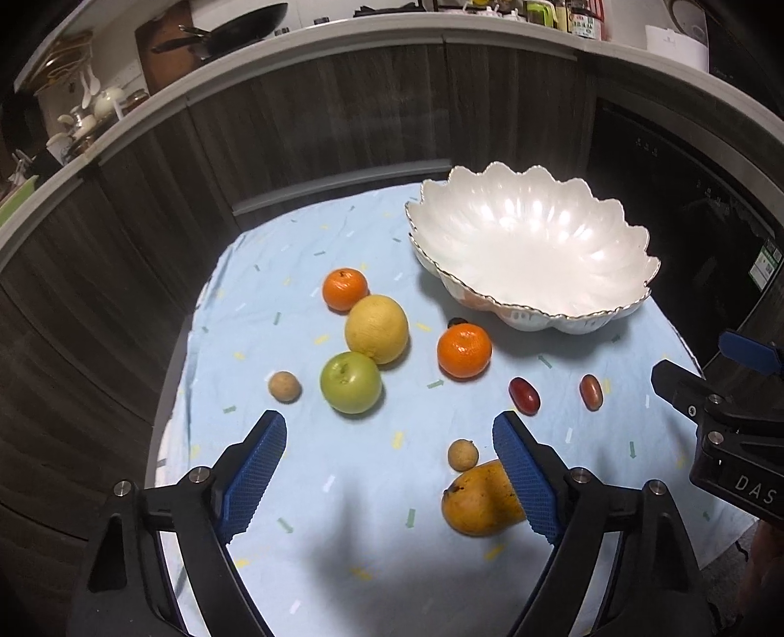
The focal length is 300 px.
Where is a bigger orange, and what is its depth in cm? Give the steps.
Pixel: (464, 346)
Edges: (464, 323), (464, 378)
Span in the image = 378 - 323 = 55 px
Actual span ≈ 4.5 cm
Distance from the camera = focal length · actual span / span in the image = 300 · 4.5 / 55 = 24.5 cm
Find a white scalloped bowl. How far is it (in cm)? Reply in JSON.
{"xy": [526, 246], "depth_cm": 33.6}
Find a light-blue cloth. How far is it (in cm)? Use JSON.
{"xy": [349, 547], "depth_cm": 17.4}
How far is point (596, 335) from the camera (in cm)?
25.0
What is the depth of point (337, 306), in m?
0.30
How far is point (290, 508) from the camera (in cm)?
19.6
